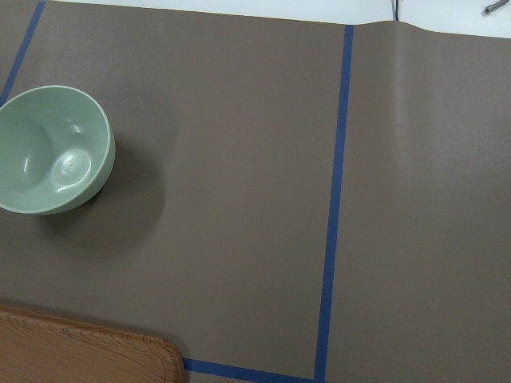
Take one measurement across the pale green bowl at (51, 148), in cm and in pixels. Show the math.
Real span ≈ 13.1 cm
Edges: (57, 85), (57, 213)
Apparent span = 213 − 85 = 128 px
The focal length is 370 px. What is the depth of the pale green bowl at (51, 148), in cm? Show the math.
Depth = focal length × real span ÷ apparent span = 370 × 13.1 ÷ 128 = 37.9 cm
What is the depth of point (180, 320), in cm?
35.1
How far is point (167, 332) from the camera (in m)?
0.348
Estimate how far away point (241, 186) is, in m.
0.390
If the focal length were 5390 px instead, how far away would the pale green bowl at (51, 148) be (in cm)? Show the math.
Depth = focal length × real span ÷ apparent span = 5390 × 13.1 ÷ 128 = 551.6 cm
